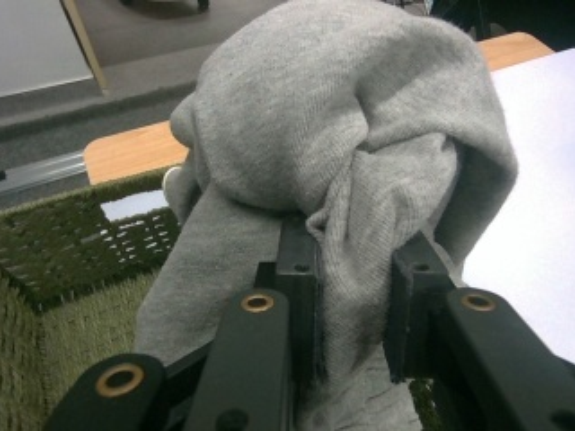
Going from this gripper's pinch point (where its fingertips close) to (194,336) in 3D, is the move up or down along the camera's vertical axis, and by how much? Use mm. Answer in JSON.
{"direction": "down", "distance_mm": 23}

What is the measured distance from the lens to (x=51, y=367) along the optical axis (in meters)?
0.318

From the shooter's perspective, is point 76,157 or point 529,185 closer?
point 529,185

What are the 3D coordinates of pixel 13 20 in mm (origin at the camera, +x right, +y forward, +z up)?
(-815, 1208, 582)

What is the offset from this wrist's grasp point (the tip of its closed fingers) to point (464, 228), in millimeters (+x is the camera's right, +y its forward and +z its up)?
(38, 4, 3)

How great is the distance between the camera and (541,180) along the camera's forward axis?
1.541 ft

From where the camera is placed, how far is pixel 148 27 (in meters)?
1.729

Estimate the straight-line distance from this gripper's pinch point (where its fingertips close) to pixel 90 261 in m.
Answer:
0.291

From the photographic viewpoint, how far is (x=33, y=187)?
1.258 m

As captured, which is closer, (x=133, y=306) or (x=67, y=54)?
(x=133, y=306)

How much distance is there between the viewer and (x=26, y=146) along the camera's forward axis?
4.378 ft

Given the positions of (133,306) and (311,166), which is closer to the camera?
(311,166)

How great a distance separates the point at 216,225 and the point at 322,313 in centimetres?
3.5

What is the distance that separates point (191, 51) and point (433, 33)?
1749 mm

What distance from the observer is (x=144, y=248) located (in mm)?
357

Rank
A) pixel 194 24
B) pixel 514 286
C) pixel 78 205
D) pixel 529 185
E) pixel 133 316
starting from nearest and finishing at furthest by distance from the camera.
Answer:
1. pixel 78 205
2. pixel 133 316
3. pixel 514 286
4. pixel 529 185
5. pixel 194 24

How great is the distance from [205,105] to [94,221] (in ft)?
0.809

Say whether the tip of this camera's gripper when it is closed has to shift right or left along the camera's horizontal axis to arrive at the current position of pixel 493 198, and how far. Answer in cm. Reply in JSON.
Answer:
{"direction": "right", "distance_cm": 3.9}

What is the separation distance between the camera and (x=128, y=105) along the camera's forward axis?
1.467m

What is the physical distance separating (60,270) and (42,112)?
130.0 centimetres

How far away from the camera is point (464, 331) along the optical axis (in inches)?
2.42

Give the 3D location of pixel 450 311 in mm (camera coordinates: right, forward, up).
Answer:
(29, 67, -17)

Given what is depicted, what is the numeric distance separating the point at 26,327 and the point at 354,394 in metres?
0.308

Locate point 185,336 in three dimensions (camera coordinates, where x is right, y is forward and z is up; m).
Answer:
(-0.025, 0.098, -0.030)

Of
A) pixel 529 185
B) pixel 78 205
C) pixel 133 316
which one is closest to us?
pixel 78 205

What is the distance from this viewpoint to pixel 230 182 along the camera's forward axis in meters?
0.096

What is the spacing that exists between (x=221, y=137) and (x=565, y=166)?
54.7 cm
